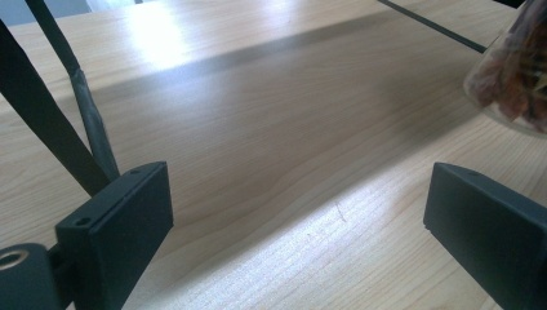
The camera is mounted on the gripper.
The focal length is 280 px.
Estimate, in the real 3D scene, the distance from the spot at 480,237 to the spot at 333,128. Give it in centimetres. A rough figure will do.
18
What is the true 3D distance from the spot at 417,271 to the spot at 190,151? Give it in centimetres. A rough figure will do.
18
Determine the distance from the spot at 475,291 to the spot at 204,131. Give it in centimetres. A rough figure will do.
21
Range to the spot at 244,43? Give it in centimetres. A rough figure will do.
34
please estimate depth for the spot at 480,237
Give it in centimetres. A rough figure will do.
7
